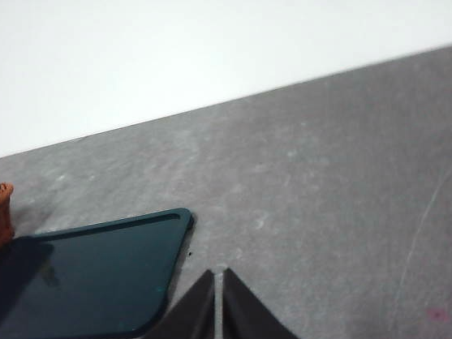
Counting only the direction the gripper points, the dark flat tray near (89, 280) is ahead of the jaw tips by 20 cm.
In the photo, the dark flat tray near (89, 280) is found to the left of the gripper.
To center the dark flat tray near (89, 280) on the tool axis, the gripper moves 13 cm left and 14 cm down.
